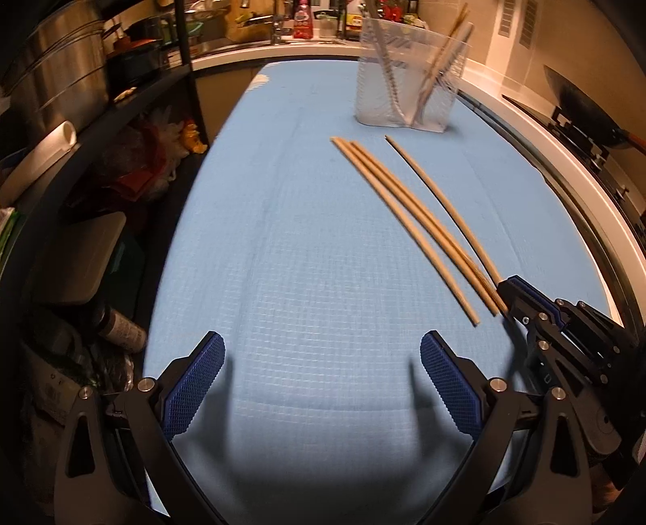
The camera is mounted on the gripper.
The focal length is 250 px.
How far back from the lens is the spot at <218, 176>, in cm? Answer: 22.1 centimetres
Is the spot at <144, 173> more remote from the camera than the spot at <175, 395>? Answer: yes
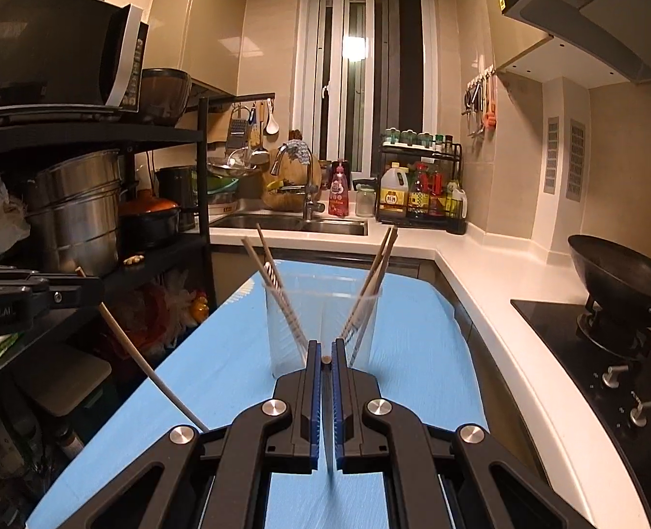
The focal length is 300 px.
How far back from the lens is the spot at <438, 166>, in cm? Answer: 134.5 centimetres
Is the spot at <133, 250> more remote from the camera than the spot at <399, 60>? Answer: no
